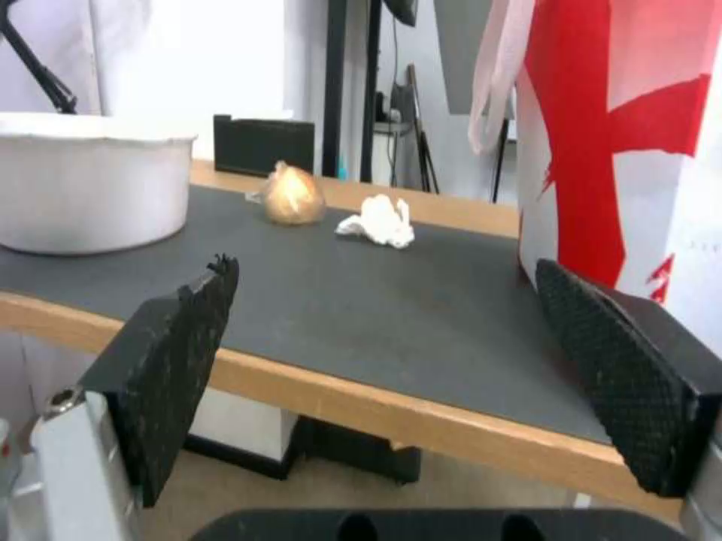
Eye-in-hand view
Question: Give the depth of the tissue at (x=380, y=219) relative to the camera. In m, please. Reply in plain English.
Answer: The tissue at (x=380, y=219) sits 0.506 m from the camera.

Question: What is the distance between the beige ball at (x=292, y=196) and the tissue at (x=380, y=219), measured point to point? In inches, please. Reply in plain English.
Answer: From the beige ball at (x=292, y=196) to the tissue at (x=380, y=219) it is 5.1 in.

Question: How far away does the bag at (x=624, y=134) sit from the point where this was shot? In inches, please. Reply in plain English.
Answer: Looking through the camera, the bag at (x=624, y=134) is about 8.4 in away.

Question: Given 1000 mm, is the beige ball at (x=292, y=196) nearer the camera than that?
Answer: yes

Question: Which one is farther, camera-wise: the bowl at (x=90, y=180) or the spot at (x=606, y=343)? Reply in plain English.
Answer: In this photo, of the bowl at (x=90, y=180) and the spot at (x=606, y=343), the more distant one is the bowl at (x=90, y=180).

